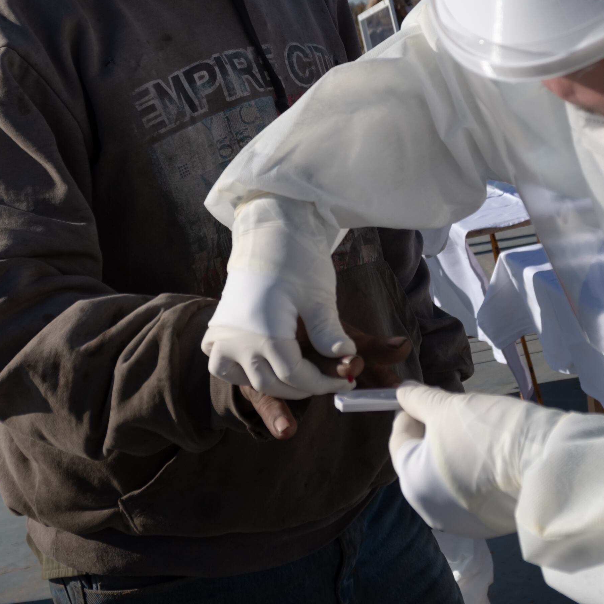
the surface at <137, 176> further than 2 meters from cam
no
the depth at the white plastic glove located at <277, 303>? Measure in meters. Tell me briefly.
Approximately 0.887 meters.
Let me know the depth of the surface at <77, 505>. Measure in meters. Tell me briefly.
Looks like 1.007 meters.
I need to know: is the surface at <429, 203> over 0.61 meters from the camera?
yes
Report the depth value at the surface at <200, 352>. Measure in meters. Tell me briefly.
Roughly 0.916 meters.
